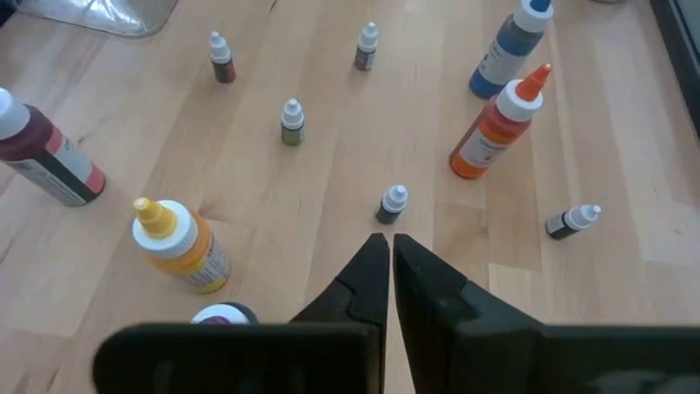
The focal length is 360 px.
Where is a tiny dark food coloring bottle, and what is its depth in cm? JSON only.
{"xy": [574, 220], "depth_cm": 28.1}
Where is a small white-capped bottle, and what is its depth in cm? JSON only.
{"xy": [365, 53], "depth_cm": 34.4}
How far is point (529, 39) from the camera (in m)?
0.303
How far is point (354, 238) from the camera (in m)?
0.283
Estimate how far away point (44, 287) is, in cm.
23.9
